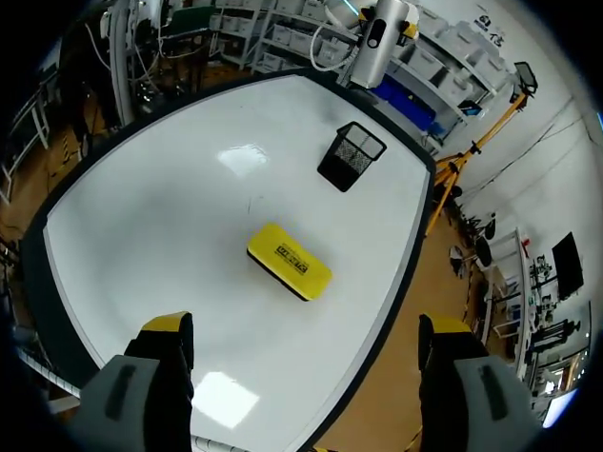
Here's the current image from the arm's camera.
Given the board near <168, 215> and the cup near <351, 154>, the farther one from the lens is the cup.
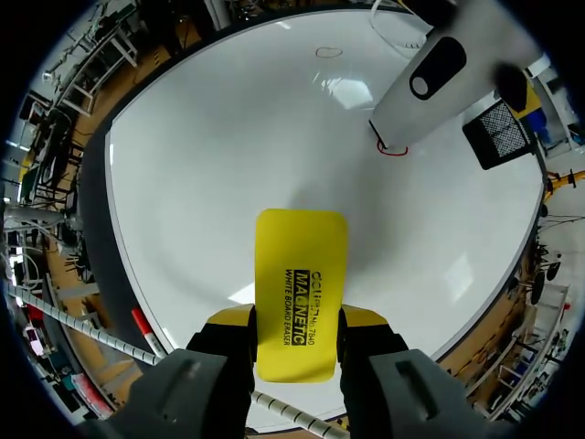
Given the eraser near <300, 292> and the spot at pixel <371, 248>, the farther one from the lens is the spot at pixel <371, 248>.
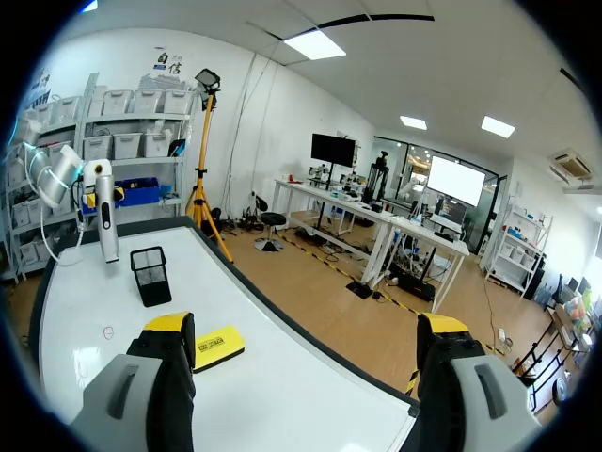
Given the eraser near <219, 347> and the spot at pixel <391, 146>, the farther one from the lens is the spot at pixel <391, 146>.
